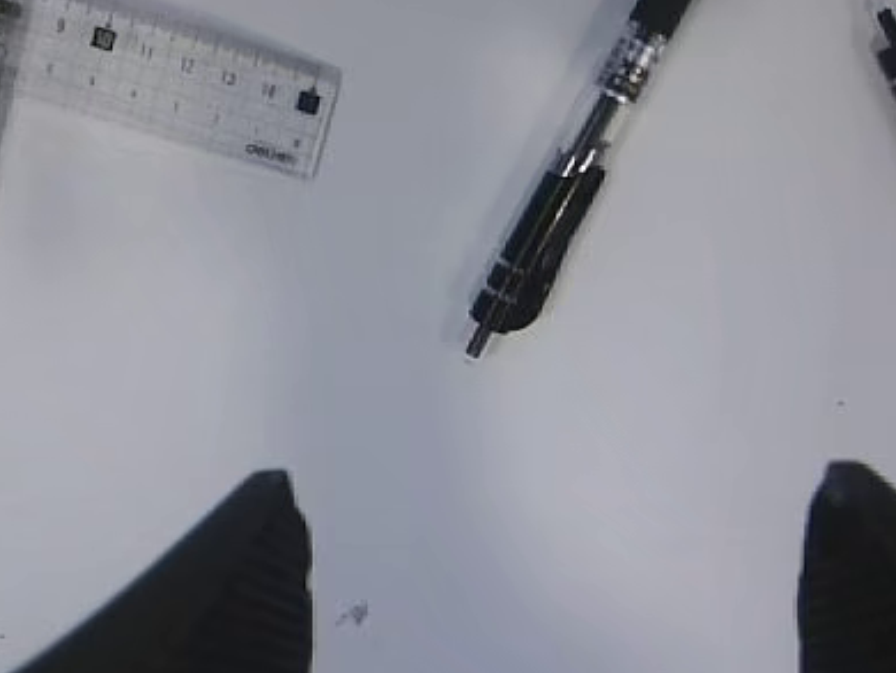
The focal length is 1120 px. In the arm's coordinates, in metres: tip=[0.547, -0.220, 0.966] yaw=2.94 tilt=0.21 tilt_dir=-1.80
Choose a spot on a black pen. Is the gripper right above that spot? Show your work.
Black pen: at (522, 276)
Going straight down, the gripper lands at: (532, 220)
Error right in the image ≈ -0.003 m
Error up in the image ≈ -0.014 m
Image right, in the arm's axes = (cos(yaw), sin(yaw)) = (cos(2.94), sin(2.94)) = (-0.980, 0.200)
Image up, in the arm's axes = (-sin(yaw), cos(yaw)) = (-0.200, -0.980)
Move = error right * image right + error up * image up = -0.003 * (-0.980, 0.200) + (-0.014) * (-0.200, -0.980) = (0.006, 0.013) m
Goal = tip + move = (0.547, -0.220) + (0.006, 0.013) = (0.553, -0.207) m
Distance to move = sqrt(0.006^2 + 0.013^2) = 0.014 m
Lined up (within 0.02 m)? 0.014 < 0.02, so yes
